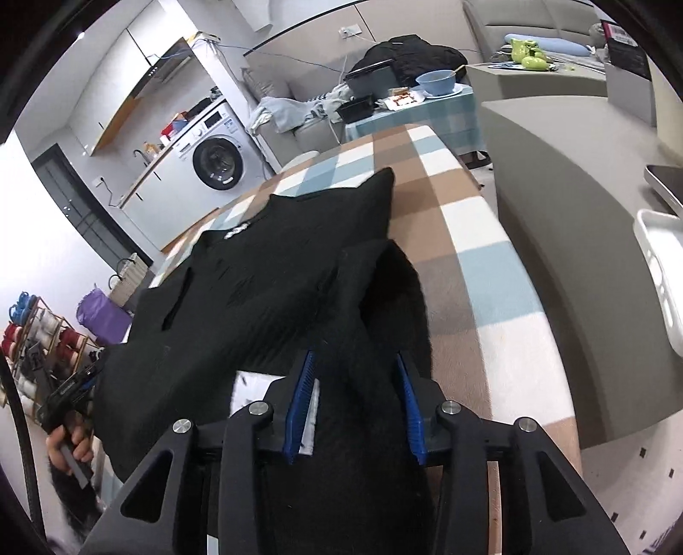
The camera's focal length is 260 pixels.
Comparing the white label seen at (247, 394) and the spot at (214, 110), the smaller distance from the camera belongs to the white label seen at (247, 394).
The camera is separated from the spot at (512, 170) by twenty-seven centimetres.
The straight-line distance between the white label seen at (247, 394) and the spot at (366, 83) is one hundred forty-seven centimetres.
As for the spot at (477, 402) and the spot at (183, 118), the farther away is the spot at (183, 118).
